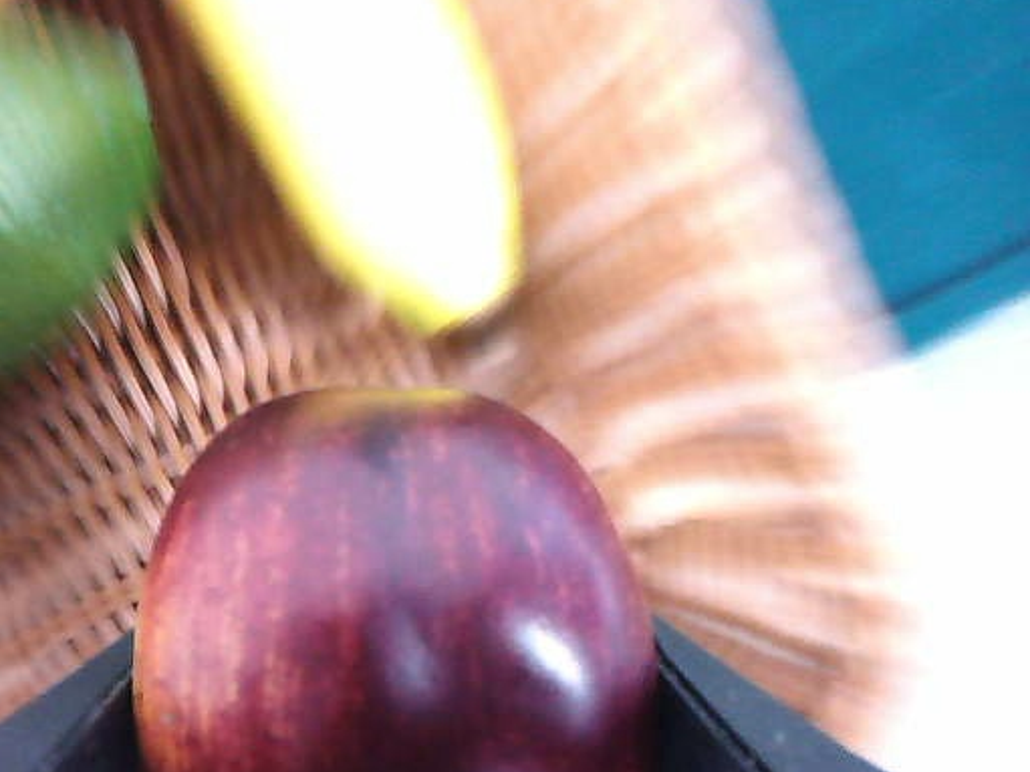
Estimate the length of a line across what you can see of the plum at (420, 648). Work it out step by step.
True size ≈ 5.5 cm
Opposite edges: (136, 648), (654, 648)
Size in the image = 654 - 136 = 518 px
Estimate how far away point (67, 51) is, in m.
0.145
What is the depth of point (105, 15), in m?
0.180
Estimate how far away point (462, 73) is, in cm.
15.2
